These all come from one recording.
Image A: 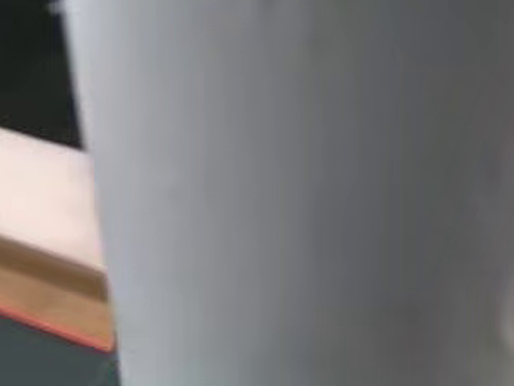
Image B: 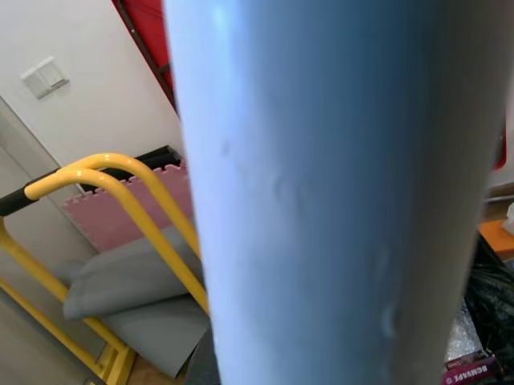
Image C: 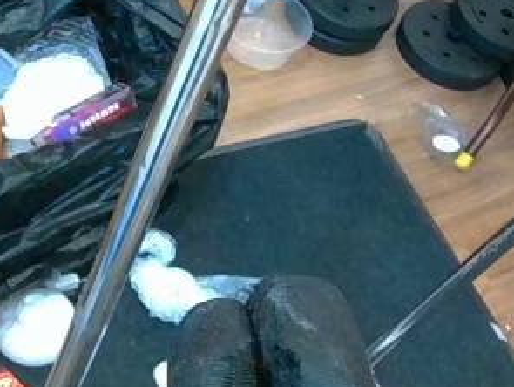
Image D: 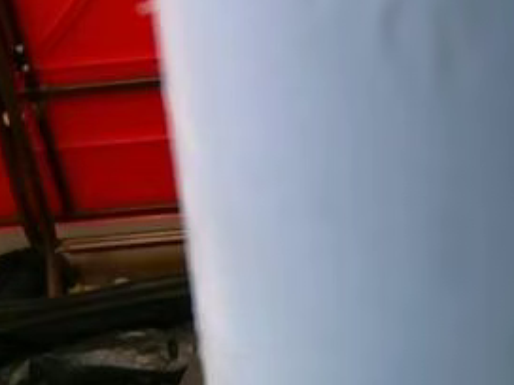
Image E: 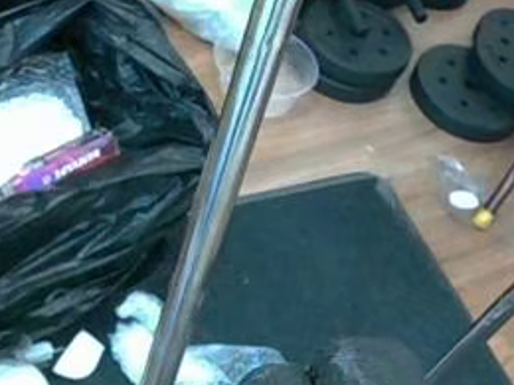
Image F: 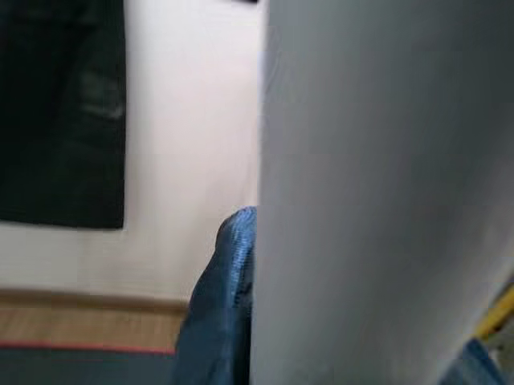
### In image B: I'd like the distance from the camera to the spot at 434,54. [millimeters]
55 millimeters

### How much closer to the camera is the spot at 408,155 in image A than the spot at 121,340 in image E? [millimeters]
802 millimeters

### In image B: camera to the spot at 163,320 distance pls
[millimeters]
918 millimeters

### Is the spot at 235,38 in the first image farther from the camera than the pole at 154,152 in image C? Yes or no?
no

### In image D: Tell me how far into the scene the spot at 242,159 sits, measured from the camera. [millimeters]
95 millimeters

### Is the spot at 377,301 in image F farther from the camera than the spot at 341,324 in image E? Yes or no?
no

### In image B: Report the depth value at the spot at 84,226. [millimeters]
1103 millimeters

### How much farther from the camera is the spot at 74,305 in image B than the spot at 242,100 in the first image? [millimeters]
833 millimeters

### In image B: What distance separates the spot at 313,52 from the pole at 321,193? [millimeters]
26 millimeters

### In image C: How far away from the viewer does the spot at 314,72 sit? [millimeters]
1185 millimeters

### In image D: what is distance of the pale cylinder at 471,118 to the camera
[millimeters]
79 millimeters

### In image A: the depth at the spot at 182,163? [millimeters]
41 millimeters

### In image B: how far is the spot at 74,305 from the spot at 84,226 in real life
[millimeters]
314 millimeters

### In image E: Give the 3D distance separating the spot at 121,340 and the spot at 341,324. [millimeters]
289 millimeters

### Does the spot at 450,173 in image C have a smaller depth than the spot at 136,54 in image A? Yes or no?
no

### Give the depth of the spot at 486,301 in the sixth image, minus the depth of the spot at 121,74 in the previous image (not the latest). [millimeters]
-835 millimeters

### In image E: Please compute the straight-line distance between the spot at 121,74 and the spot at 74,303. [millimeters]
257 millimeters

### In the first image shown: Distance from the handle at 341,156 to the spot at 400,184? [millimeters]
4 millimeters

